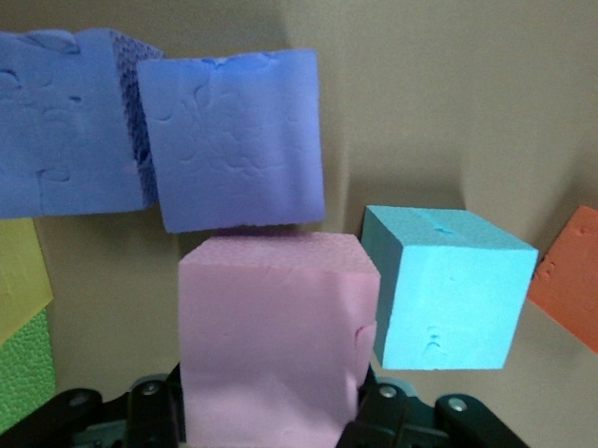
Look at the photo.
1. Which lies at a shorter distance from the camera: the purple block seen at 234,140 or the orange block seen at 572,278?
the purple block
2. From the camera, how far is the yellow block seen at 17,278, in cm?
17.5 centimeters
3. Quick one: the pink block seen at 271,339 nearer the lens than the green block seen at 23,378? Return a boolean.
true
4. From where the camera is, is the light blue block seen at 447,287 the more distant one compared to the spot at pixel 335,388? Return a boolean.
true
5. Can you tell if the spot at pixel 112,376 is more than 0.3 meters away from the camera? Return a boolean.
false
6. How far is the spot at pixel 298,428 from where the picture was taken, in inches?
4.7 inches
